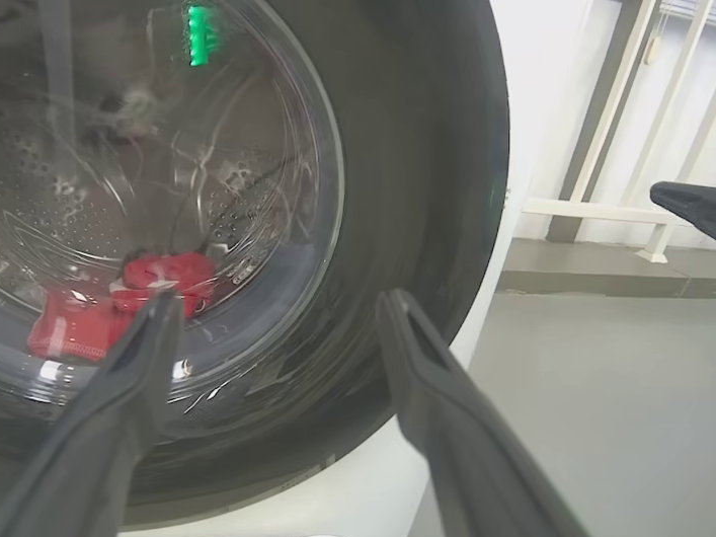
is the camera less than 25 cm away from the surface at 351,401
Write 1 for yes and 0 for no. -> 0
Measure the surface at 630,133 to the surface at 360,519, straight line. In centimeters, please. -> 152.1
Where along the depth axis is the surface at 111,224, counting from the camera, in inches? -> 14.9
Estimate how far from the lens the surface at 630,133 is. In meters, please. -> 1.600
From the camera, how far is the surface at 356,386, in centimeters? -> 35.4
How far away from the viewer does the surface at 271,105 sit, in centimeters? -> 32.4
